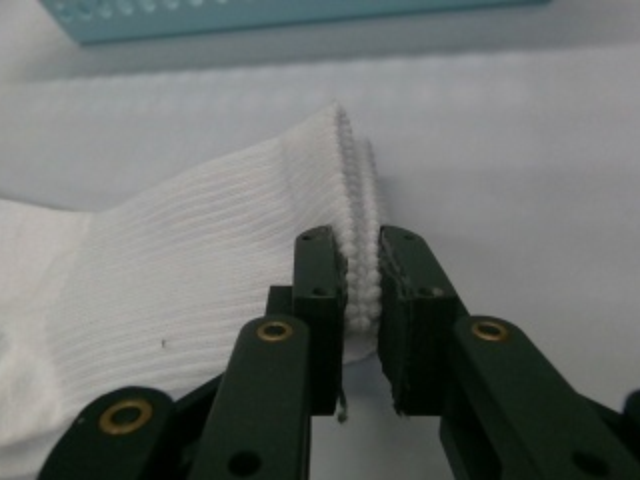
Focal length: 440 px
Question: dist the ribbed cuff at (199, 271) to the spot at (313, 225)?
Answer: Best guess: 4.0 centimeters.

Question: Which has the larger distance to the camera, the spot at (55, 43) or the spot at (11, 417)?
Answer: The spot at (55, 43), it's more distant.

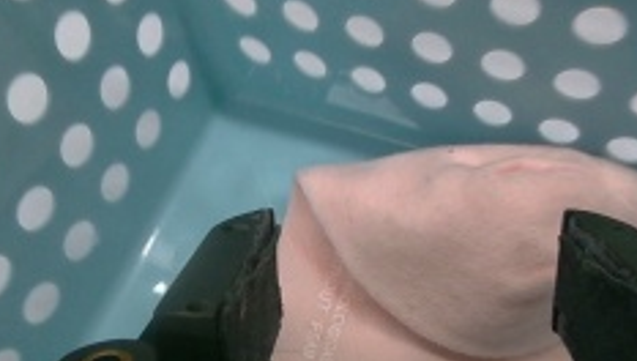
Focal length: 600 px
Question: dist the spot at (326, 23) to the sock at (463, 225)?
Answer: Best guess: 5.3 centimeters.

Question: Which has the larger distance to the camera, the spot at (228, 187) or the spot at (326, 23)?
Answer: The spot at (228, 187), it's more distant.

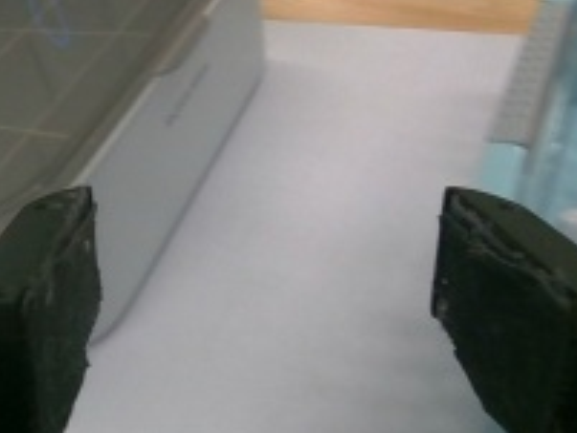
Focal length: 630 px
Question: dist the spot at (165, 236) to the spot at (58, 67)?
Answer: Best guess: 10.4 centimeters.

Question: Which has the larger distance to the camera, the spot at (546, 242) or the spot at (58, 67)?
Answer: The spot at (58, 67), it's more distant.

